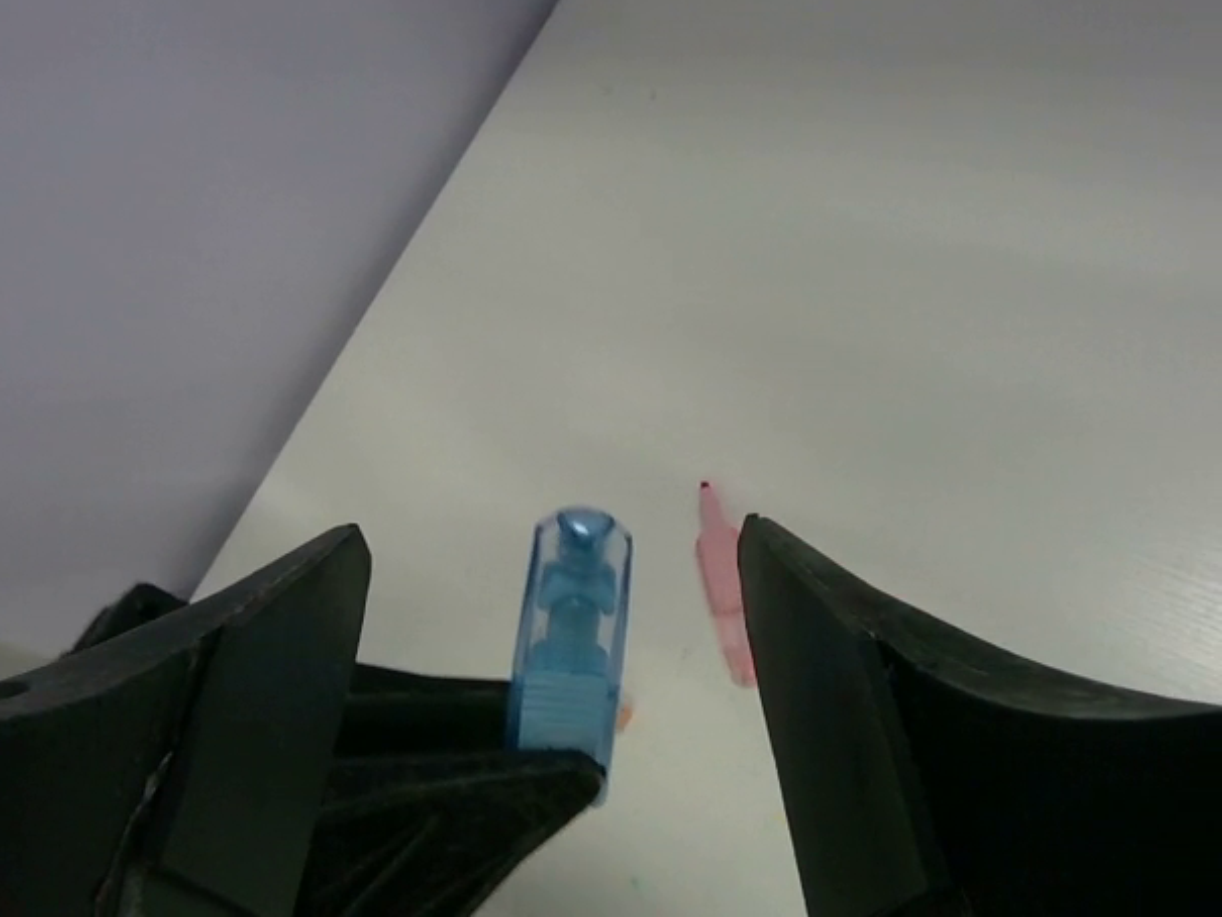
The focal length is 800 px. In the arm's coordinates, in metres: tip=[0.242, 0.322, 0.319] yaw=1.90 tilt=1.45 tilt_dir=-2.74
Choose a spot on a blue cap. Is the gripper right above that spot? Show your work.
Blue cap: pixel (568, 659)
Where the gripper would land: (892, 770)
Error right in the picture ≈ -0.017 m
Error up in the picture ≈ -0.011 m (as if seen from straight overhead; perspective puts the point's pixel above the landing spot)
Picture right, in the arm's axes = (cos(yaw), sin(yaw)) = (cos(1.90), sin(1.90)) = (-0.323, 0.946)
Picture up, in the arm's axes = (-sin(yaw), cos(yaw)) = (-0.946, -0.323)
Move = error right · picture right + error up · picture up = -0.017 · (-0.323, 0.946) + (-0.011) · (-0.946, -0.323) = (0.016, -0.013) m
Goal = tip + move = (0.242, 0.322) + (0.016, -0.013) = (0.258, 0.309) m
Length of the move = √(0.016² + (-0.013)²) = 0.021 m
Lined up (within 0.02 m)? 0.021 ≥ 0.02, so no
